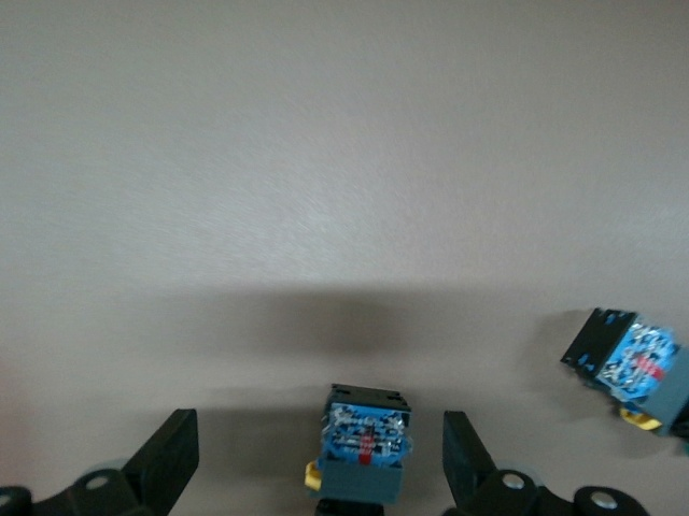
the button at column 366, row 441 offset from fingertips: Right by 1.8 cm, down by 1.0 cm, forward by 0.3 cm.
